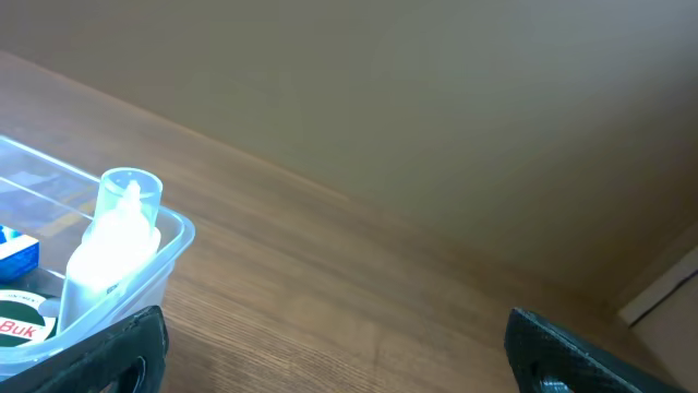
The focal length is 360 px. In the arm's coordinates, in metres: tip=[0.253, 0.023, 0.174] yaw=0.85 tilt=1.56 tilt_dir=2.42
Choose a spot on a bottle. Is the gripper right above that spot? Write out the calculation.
Bottle: pixel (109, 246)
Spot straight below the gripper: below the image
Error right in the image ≈ -0.107 m
Error up in the image ≈ 0.088 m
Image right, in the arm's axes = (cos(yaw), sin(yaw)) = (cos(0.85), sin(0.85)) = (0.660, 0.751)
Image up, in the arm's axes = (-sin(yaw), cos(yaw)) = (-0.751, 0.660)
Move = error right × image right + error up × image up = -0.107 × (0.660, 0.751) + 0.088 × (-0.751, 0.660) = (-0.137, -0.022) m
New position = tip + move = (0.253, 0.023) + (-0.137, -0.022) = (0.116, 0.001) m
Length of the move = √((-0.137)² + (-0.022)²) = 0.139 m
Lined up (within 0.02 m)? 0.139 ≥ 0.02, so no
